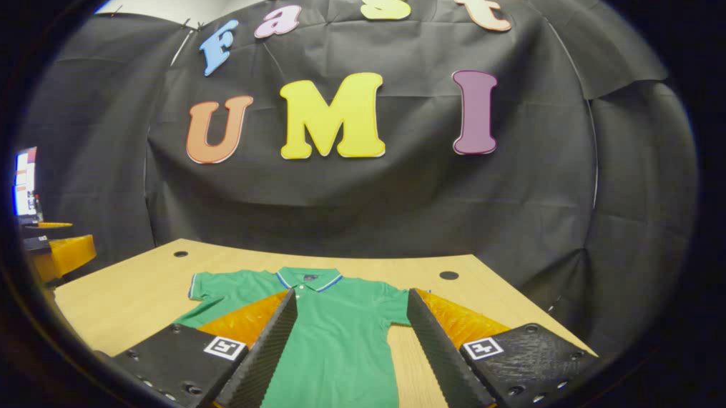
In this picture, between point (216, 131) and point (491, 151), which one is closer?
point (491, 151)

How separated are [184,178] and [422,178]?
90.8 cm

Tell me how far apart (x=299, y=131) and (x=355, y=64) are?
32.2cm

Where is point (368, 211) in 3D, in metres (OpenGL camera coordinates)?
(0.018, -0.026, -0.713)

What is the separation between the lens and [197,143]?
2.313 ft

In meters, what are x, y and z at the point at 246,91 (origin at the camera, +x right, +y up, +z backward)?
(-0.447, 0.490, -0.696)

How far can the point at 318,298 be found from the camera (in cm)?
46.6

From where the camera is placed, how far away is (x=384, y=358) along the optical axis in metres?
0.291

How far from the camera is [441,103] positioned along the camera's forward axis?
597 millimetres

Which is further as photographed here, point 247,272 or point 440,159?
point 440,159

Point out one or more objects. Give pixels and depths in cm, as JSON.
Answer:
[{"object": "green shirt", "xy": [329, 351], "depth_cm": 31.0}]

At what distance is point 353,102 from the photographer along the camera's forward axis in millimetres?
646

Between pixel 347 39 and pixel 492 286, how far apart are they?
0.989 metres

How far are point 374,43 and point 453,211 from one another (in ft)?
2.295

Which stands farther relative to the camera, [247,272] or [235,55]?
[235,55]

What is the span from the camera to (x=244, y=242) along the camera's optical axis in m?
0.765

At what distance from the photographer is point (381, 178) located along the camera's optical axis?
67.6 centimetres

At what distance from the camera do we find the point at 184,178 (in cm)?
72.3
